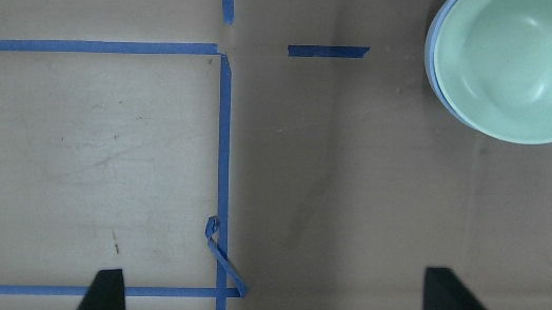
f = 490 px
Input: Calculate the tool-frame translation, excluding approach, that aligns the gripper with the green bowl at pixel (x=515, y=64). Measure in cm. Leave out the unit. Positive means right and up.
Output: 23.7, 5.7
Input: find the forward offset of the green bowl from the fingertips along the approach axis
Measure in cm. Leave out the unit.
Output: 28.5
